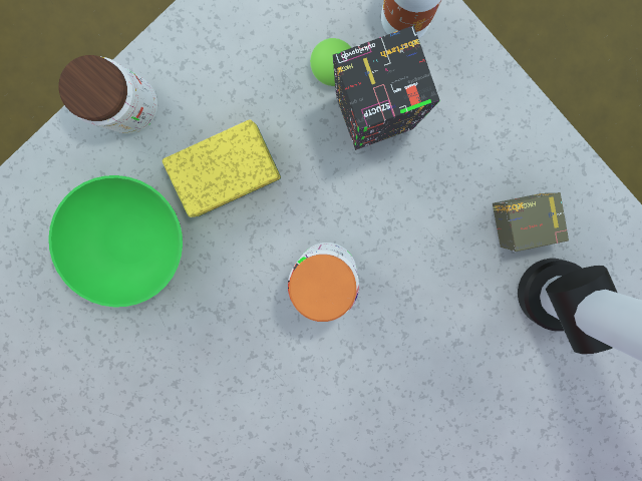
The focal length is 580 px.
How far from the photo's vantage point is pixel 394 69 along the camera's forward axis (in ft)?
1.66

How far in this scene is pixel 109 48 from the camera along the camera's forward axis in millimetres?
1630

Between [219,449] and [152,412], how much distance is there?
9.5 centimetres

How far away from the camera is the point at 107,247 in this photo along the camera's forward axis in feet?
2.41

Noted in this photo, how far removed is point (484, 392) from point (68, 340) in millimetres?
524

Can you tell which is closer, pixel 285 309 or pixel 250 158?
pixel 250 158

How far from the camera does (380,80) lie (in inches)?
19.94

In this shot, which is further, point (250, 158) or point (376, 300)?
point (376, 300)

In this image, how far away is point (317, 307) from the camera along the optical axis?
0.59m

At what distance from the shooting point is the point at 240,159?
0.69 m

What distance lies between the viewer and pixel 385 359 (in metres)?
0.73

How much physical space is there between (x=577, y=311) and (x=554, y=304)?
1.14 inches

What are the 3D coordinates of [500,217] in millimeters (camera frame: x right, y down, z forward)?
(215, -27, 690)

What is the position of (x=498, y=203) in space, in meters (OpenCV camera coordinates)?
(0.212, -0.044, 0.687)

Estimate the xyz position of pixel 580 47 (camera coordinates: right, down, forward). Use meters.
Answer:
(0.719, -0.536, 1.576)

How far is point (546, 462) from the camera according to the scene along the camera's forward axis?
735 millimetres

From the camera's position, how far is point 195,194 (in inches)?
27.16

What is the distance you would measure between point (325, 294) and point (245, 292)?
0.18 m

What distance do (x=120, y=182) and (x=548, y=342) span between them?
21.94 inches

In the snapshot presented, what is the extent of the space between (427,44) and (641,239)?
0.36 meters
